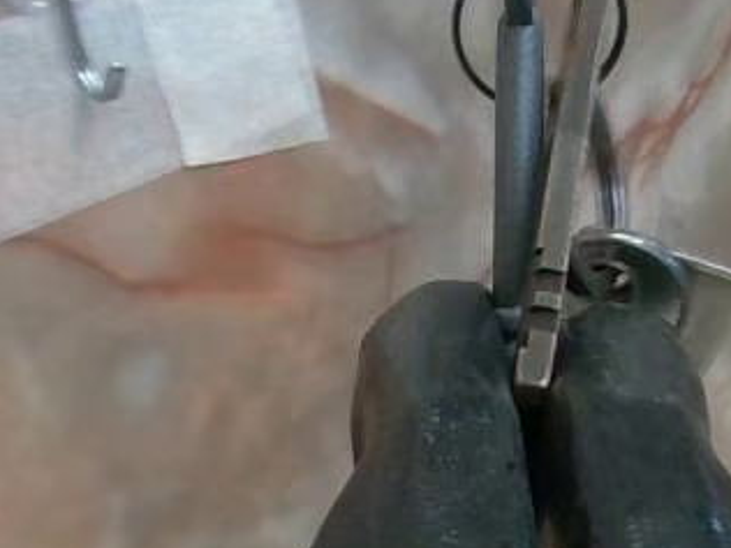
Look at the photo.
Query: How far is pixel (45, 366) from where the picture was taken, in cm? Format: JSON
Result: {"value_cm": 17.3}
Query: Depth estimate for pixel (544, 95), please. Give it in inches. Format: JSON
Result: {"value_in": 3.8}
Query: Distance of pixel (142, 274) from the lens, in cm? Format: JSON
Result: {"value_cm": 18.1}
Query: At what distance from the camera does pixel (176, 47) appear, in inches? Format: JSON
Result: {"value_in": 6.8}
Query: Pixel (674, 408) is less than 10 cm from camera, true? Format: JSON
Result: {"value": true}
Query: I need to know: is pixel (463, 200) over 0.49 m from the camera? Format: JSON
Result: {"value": false}
